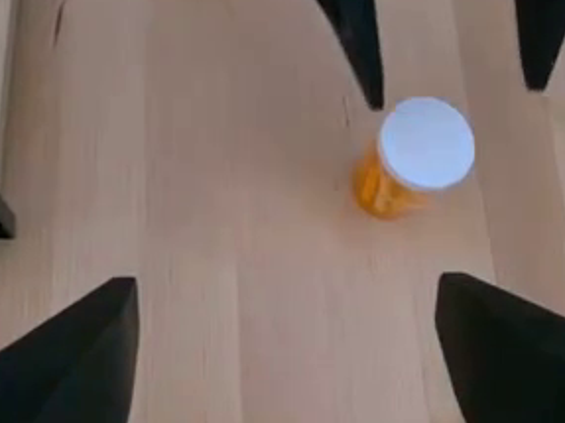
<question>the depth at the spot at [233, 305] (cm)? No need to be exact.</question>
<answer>About 33 cm.</answer>
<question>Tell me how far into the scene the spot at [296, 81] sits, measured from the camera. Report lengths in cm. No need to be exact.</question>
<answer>About 37 cm.</answer>
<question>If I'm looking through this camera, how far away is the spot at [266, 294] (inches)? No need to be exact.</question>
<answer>About 13 in.</answer>
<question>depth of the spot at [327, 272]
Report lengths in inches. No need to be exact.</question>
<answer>About 14 in.</answer>
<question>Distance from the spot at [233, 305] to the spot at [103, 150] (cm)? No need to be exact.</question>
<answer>About 11 cm.</answer>
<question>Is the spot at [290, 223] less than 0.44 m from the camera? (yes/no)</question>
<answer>Yes.</answer>
